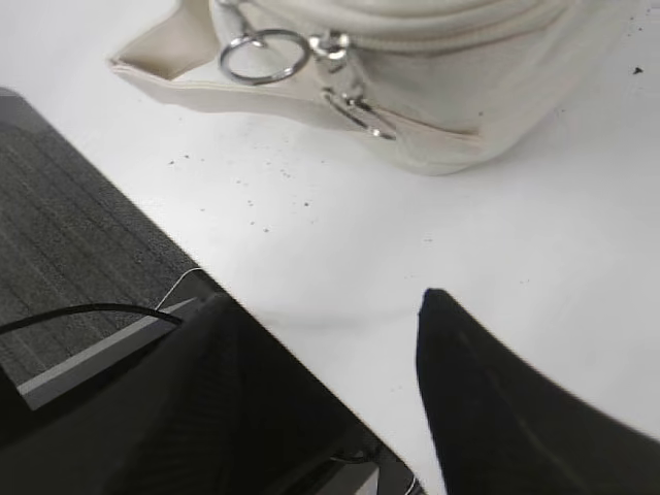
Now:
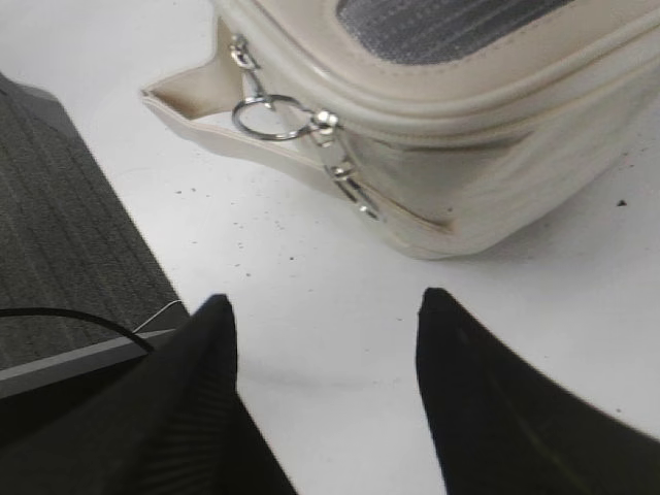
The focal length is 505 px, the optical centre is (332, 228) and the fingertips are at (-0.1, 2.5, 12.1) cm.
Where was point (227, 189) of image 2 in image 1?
[221, 148]
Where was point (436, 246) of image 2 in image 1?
[460, 160]
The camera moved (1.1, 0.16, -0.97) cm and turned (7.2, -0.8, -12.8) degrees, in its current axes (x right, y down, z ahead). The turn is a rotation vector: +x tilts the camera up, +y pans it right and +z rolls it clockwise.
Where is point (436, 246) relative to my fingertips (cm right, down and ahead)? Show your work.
In image 1: (460, 160)
Lens distortion: small
Corrected for the turn = (460, 160) rotated by (-7.2, 0.8, 12.8) degrees = (472, 254)
Parallax in x = 472 - 436 = 36 px
Pixels from centre = 472 - 332 = 140 px
Depth = (focal length · move right - pixels from centre · move ahead) / parallax = (505 · 1.1 - 140 · (-0.97)) / 36 = (555.5 - (-135.8)) / 36 = 691.3 / 36 = 19.2 cm
Right of the camera = (x - centre x) · depth / focal length = (436 - 332) · 19.2 / 505 = 4.0 cm
Down from the camera = (y - centre y) · depth / focal length = (246 - 228) · 19.2 / 505 = 0.7 cm
From the fingertips = (right, down, depth) - fingertips = (4.0, 0.7, 19.2) - (-0.1, 2.5, 12.1) = (4.1, -1.8, 7.1) cm
Would closing now pinch that exact spot? no
